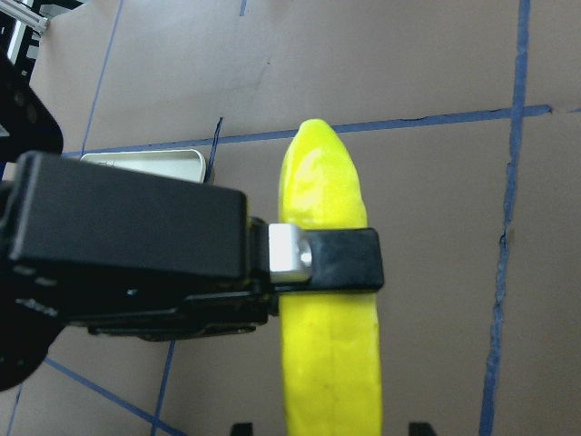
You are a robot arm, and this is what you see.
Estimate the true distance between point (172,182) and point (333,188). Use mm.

55mm

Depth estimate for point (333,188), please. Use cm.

14cm

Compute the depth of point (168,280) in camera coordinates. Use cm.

11cm

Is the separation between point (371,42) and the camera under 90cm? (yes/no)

yes

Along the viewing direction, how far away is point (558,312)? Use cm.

33cm

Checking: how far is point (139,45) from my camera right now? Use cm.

83cm

